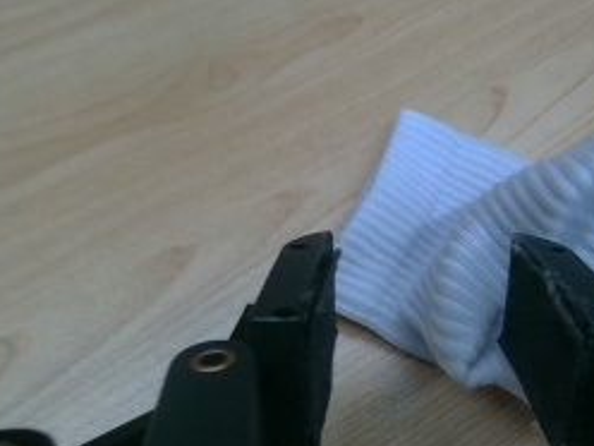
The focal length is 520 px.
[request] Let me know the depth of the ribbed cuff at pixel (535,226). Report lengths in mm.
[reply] 103 millimeters
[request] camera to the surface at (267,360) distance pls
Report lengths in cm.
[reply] 7.4 centimeters
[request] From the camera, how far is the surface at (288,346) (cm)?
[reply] 7.4 centimeters
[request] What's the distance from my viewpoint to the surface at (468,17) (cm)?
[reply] 19.6 centimeters
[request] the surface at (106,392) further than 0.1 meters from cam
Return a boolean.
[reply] true
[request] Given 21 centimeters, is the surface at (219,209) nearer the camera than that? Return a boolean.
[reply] true
